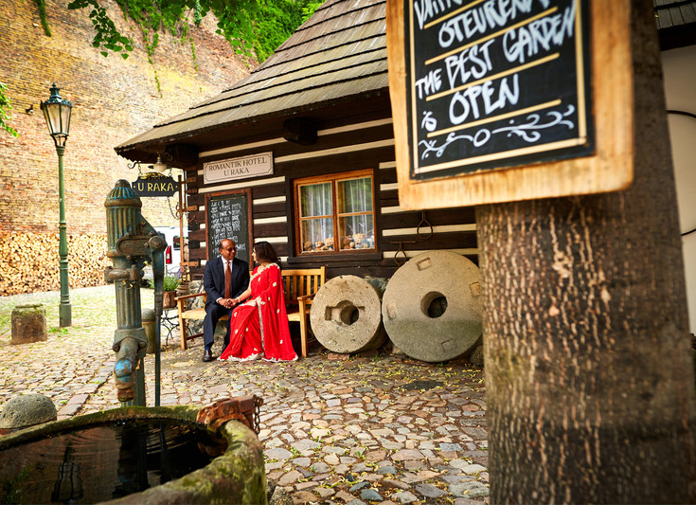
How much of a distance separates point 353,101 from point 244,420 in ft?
14.3

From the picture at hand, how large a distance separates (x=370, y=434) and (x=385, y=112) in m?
4.07

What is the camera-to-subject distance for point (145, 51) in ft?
59.1

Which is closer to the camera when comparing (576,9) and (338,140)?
(576,9)

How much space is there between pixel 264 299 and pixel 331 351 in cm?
105

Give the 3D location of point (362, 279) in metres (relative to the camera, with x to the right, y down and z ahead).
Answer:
(0.17, 0.22, 5.58)

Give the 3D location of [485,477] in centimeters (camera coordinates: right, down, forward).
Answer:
(74, 117, 247)

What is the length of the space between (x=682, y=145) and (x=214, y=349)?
5762 millimetres

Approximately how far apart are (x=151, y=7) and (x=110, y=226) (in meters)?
2.84

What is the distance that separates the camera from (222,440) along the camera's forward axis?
1.63m

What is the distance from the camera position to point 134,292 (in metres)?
2.09

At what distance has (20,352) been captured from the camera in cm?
618

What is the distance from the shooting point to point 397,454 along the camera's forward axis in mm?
2799

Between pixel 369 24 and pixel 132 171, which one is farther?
pixel 132 171

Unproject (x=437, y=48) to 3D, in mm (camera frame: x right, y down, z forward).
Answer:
(236, -563, 1209)

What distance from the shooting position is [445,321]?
4815 mm

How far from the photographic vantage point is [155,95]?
60.1 feet

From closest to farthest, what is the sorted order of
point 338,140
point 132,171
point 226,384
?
point 226,384 → point 338,140 → point 132,171

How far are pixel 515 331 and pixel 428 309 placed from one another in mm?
4316

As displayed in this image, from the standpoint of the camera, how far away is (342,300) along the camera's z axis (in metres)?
5.54

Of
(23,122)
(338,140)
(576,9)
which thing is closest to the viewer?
(576,9)

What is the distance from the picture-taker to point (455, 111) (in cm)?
117

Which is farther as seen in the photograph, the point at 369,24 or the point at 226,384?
the point at 369,24
